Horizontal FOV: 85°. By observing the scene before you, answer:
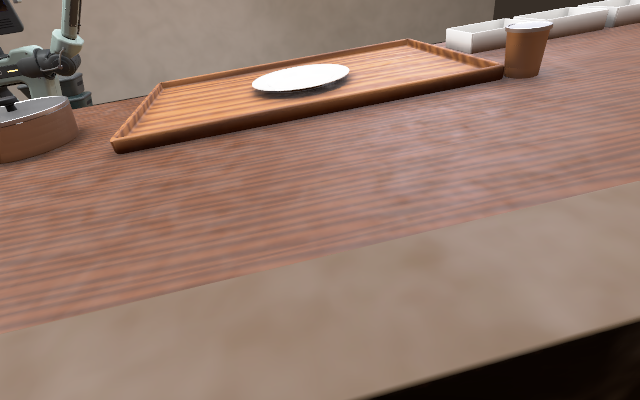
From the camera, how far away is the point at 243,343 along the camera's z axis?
0.15m

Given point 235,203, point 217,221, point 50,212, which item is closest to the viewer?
point 217,221

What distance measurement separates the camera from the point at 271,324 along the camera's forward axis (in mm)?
156

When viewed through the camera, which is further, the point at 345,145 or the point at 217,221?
the point at 345,145

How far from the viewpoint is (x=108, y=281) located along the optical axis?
397 millimetres

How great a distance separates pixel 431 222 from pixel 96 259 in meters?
0.41

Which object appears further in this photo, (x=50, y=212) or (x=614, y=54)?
(x=614, y=54)

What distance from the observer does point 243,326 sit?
0.16m

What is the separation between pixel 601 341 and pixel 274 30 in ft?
19.54

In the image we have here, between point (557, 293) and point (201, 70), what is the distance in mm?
6037

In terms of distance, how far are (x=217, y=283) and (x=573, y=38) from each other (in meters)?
1.35

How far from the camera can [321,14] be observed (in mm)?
5414

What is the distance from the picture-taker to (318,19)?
5440 mm

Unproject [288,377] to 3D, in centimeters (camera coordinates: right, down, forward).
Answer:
(-1.2, 6.8, 13.4)

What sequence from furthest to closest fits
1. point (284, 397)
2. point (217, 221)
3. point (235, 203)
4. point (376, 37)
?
1. point (376, 37)
2. point (235, 203)
3. point (217, 221)
4. point (284, 397)

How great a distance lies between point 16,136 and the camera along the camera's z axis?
2.494ft

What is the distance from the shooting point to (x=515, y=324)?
0.14 m

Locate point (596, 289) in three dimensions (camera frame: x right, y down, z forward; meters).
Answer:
(0.119, 0.038, 0.150)

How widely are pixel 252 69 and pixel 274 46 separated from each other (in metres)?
4.76

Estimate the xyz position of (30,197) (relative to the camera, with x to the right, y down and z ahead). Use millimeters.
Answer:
(-512, -4, 616)

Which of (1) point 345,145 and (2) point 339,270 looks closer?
(2) point 339,270

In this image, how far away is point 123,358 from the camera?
0.497 ft

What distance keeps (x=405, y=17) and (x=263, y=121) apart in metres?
5.87
